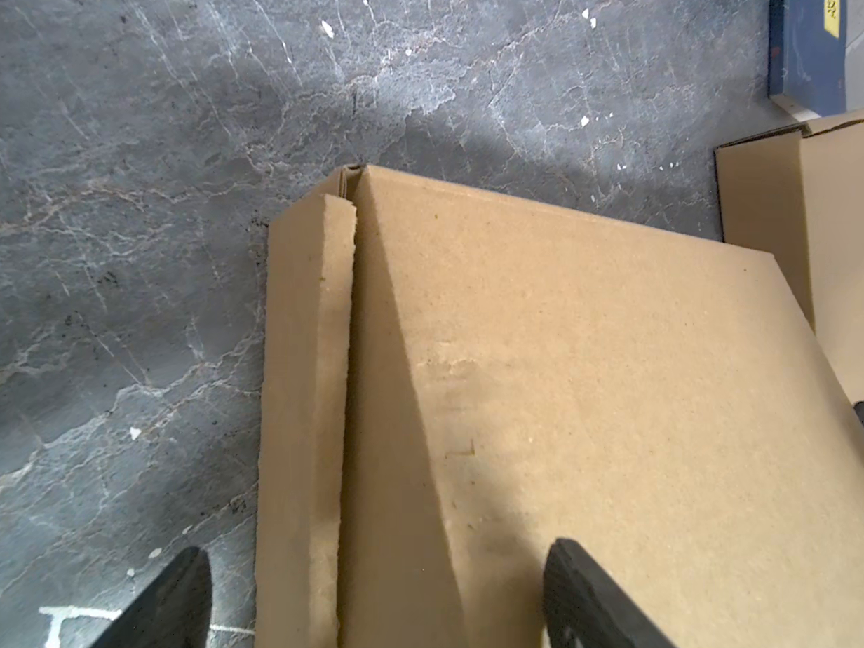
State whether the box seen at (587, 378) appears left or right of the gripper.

right

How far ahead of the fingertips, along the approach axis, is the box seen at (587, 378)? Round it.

5 cm

